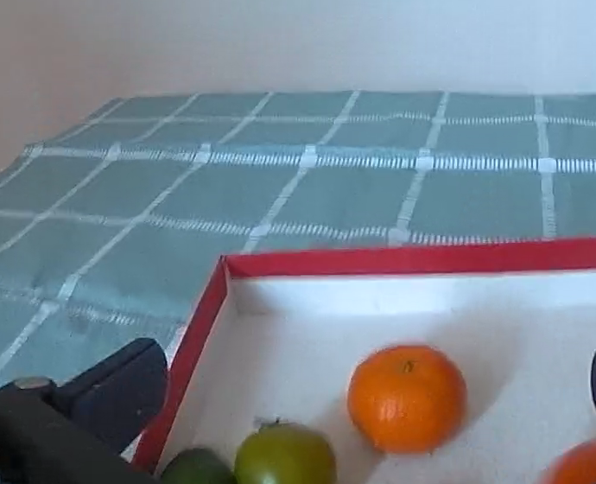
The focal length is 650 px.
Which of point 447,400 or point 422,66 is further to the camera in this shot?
point 422,66

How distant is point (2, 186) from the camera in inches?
20.47

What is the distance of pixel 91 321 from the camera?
33.5 centimetres

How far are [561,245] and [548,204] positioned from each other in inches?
4.42

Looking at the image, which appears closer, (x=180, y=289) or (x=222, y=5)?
(x=180, y=289)

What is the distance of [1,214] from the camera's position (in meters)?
0.468

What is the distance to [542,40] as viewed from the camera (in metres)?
0.789

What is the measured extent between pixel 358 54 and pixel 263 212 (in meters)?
0.452

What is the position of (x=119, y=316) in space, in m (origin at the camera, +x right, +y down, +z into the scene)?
(-0.097, 0.041, 0.338)

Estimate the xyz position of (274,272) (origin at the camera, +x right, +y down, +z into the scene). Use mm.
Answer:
(-12, 15, 311)

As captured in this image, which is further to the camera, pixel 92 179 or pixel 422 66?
pixel 422 66

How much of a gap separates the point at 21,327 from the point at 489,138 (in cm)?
37.3

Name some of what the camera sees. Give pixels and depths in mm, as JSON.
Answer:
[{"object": "red tray", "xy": [510, 252], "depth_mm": 293}]

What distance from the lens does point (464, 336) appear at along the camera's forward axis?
285 millimetres

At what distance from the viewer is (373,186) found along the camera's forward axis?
443 mm

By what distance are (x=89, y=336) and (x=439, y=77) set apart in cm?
63.6

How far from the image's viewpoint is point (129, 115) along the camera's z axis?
0.648 m

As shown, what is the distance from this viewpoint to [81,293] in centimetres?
35.9
